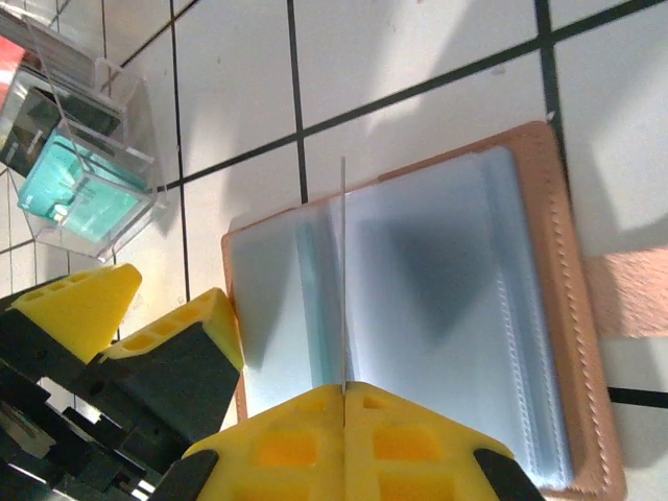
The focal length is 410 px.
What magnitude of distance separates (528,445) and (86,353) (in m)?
0.228

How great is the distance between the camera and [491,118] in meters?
0.128

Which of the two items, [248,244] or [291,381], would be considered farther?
[248,244]

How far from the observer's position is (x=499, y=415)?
0.393 ft

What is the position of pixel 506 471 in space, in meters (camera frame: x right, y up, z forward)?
(0.024, -0.030, 0.057)

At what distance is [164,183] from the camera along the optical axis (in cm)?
25.7

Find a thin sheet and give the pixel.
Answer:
[342,272]

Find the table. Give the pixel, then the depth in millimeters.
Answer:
(418,63), 144 millimeters

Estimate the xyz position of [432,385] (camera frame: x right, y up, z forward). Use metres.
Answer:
(0.032, -0.042, 0.133)

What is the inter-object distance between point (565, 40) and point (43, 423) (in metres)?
0.234

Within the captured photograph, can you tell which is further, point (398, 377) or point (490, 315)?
point (398, 377)

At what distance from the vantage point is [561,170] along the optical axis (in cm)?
11.5

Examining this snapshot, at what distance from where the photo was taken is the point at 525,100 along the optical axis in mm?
121

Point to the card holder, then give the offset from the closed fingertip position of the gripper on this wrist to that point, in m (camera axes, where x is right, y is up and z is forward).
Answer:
(449, 302), offset (0.034, 0.020, 0.036)

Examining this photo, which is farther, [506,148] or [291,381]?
[291,381]

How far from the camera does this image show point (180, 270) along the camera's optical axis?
0.247 meters

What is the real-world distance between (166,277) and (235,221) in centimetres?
7.8

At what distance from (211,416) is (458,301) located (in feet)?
0.381

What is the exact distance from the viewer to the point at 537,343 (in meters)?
0.113

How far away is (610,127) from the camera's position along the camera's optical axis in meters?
0.108
